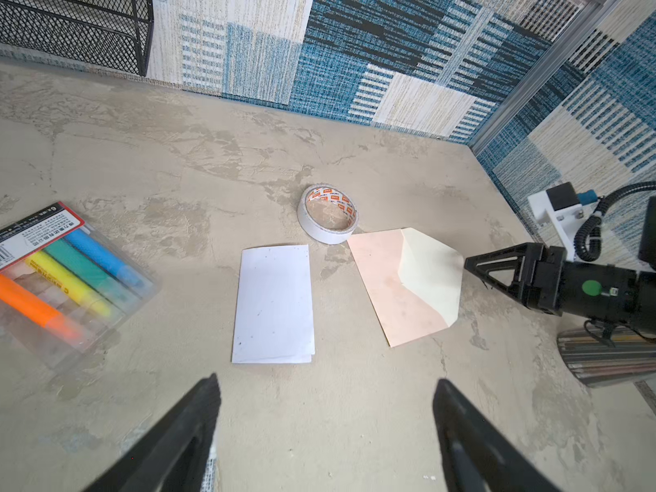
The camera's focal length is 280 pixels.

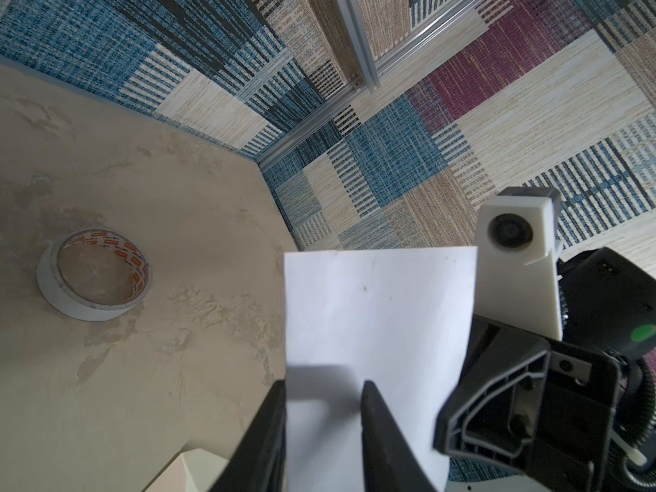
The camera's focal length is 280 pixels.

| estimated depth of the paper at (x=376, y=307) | 9.2 centimeters |
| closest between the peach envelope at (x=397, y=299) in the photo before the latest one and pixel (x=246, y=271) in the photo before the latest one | pixel (x=246, y=271) in the photo before the latest one |
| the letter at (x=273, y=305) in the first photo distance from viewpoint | 30.9 centimeters |
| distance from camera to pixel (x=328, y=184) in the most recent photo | 79.1 centimeters |
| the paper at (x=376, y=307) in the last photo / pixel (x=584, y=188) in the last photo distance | 75.0 centimeters |
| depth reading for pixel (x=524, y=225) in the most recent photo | 15.1 centimeters |
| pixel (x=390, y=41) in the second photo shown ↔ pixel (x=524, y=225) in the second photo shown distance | 68.6 centimeters |
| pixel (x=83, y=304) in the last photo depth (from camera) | 24.6 centimeters |
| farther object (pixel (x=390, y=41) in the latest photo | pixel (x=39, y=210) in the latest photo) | pixel (x=390, y=41) in the latest photo |
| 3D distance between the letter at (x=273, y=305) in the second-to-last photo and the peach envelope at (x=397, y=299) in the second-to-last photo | 18.3 centimeters |
